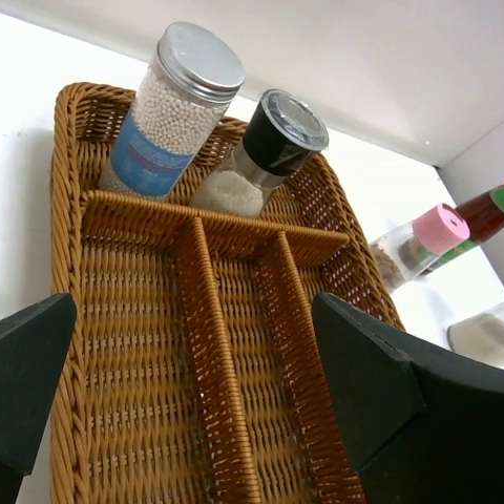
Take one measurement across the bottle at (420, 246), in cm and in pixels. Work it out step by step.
True size ~ 4.9 cm
Opposite edges: (406, 224), (431, 263)
Size in the image = sqrt((431 - 406)**2 + (263 - 224)**2) = 46 px
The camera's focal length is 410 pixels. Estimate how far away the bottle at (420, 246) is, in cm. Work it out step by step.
Distance = focal length * true size / size in the image = 410 * 4.9 / 46 = 43.7 cm
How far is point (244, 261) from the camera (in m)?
0.39
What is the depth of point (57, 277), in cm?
23.8
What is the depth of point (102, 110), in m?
0.35
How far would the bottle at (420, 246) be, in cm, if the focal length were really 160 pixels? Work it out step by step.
Distance = focal length * true size / size in the image = 160 * 4.9 / 46 = 17.0 cm
